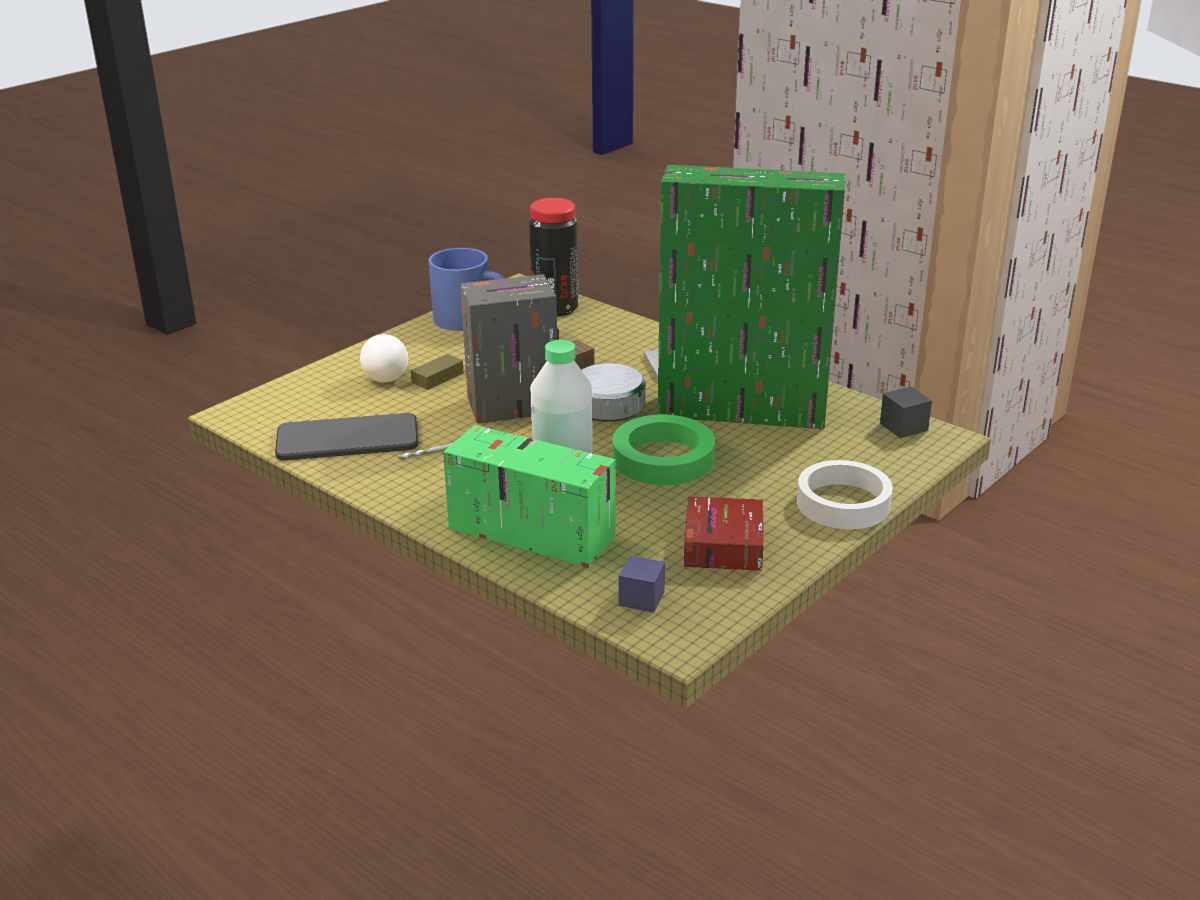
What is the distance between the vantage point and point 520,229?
414.0 cm

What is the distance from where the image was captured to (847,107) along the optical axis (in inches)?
104.33

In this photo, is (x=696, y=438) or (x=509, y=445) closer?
(x=509, y=445)

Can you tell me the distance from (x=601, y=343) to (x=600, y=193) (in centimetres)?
275.9

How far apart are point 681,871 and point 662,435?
765mm

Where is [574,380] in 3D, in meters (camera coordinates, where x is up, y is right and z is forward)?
(0.070, -0.026, 1.386)

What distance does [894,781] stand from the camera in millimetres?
2117

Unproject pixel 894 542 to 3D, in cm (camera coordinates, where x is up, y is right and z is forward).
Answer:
(-18.0, 57.4, 268.1)

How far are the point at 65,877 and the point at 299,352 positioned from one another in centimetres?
169.3

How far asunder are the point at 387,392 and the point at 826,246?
0.54 metres

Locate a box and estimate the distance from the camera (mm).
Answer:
[505,343], 1516 mm

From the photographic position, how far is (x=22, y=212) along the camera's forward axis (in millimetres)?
4301

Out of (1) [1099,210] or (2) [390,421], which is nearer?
(2) [390,421]

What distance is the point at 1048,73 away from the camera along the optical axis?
7.860ft

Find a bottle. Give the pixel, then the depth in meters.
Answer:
(562, 400), 1.381 meters

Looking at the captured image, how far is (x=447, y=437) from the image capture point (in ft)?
5.02

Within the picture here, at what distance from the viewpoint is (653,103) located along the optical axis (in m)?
5.27

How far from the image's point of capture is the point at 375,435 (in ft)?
4.99

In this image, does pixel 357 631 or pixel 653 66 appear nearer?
pixel 357 631
